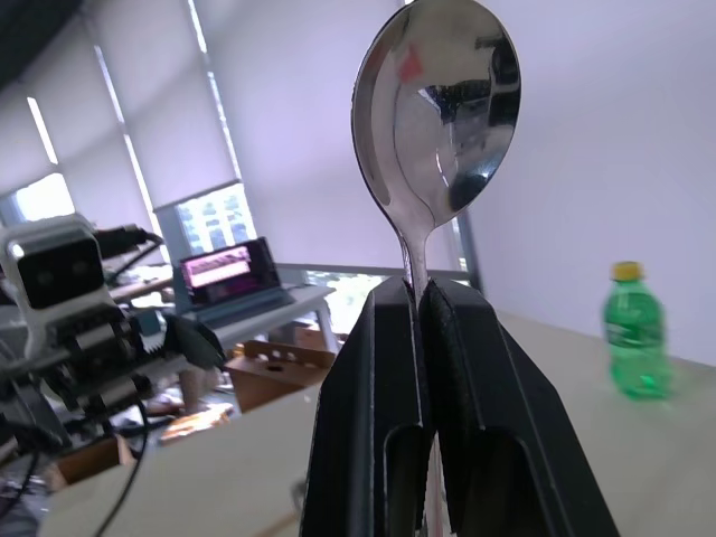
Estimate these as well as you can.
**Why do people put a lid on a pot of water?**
To make it boil faster

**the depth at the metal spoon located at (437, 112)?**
10.4cm.

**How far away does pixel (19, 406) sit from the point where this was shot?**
21.8cm.

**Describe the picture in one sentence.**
A black gripper holds a shiny metal spoon upright above a light table, with a green bottle, another robot arm and an open laptop in the background.

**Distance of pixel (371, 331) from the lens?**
7.3cm.

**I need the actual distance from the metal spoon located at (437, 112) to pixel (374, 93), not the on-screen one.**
1.6cm.

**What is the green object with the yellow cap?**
It is a green plastic bottle.

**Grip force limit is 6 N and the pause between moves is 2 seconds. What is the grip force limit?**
The grip force limit is 6 N.

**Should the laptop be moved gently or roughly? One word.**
Gently

